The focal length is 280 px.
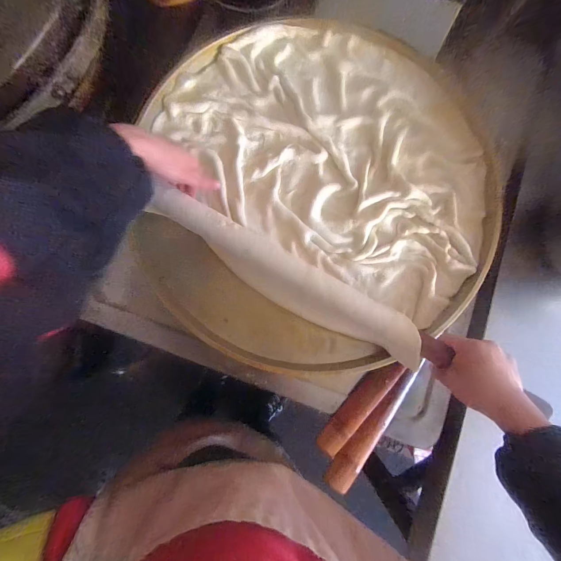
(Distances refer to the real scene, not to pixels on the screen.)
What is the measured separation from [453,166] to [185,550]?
0.546 m

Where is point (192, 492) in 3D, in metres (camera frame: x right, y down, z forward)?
(-0.052, 0.124, 0.165)

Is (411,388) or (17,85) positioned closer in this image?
(17,85)

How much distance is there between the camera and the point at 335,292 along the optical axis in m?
0.346

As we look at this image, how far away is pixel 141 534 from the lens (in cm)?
13.7

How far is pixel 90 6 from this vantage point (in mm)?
393

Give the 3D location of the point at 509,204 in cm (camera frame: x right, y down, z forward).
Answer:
(41.4, -13.7, 51.0)

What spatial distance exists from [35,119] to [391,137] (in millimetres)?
503

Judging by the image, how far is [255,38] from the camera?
46.5 cm

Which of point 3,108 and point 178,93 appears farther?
point 178,93

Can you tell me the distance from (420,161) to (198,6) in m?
0.527

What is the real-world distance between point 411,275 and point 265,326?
23.4cm

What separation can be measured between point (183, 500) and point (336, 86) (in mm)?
556

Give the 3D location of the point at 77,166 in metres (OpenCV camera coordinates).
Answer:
(-0.302, -0.169, 0.419)

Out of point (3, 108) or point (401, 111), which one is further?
point (401, 111)

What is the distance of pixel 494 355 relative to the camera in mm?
316

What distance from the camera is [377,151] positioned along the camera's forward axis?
449 mm

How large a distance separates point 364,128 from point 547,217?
0.364 meters

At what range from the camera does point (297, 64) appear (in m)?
0.469

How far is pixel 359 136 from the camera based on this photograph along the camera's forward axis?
1.494ft

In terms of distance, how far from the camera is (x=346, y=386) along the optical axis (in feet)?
1.493
